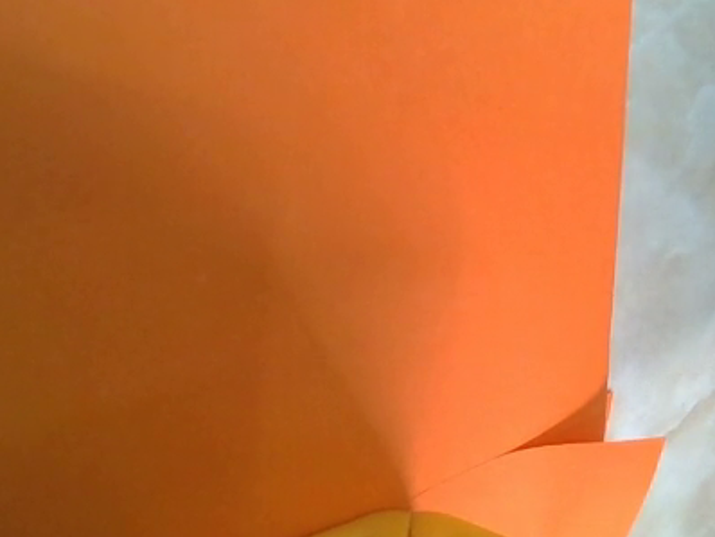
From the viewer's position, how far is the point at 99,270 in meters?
0.060

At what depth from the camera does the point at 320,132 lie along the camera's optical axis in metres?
0.068

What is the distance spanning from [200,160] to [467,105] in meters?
0.032

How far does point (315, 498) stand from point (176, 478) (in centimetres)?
1.8

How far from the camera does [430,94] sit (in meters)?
0.075

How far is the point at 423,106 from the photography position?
0.075m

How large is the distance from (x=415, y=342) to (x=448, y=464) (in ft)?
0.065

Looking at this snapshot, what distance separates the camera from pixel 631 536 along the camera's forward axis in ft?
0.449

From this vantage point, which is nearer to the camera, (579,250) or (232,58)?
(232,58)

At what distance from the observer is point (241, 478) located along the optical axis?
0.241 ft

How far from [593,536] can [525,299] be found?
0.186 ft

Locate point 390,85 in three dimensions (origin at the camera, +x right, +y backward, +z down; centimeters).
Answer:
(0.3, -7.2, -1.8)

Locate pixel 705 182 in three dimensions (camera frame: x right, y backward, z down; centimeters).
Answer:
(5.9, -11.6, -1.5)

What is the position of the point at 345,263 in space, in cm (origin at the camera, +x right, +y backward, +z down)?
(-0.1, -7.4, -0.1)

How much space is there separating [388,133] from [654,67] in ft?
0.161

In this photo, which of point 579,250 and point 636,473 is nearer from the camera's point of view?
point 579,250

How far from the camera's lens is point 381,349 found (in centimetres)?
8.0

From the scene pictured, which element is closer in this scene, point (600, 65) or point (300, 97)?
point (300, 97)

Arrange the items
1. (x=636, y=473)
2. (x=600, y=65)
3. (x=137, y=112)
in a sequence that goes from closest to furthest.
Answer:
1. (x=137, y=112)
2. (x=600, y=65)
3. (x=636, y=473)

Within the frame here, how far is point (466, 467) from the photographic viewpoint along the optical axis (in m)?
0.095

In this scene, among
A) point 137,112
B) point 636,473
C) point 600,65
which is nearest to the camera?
point 137,112

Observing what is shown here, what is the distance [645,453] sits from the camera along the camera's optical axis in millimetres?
129
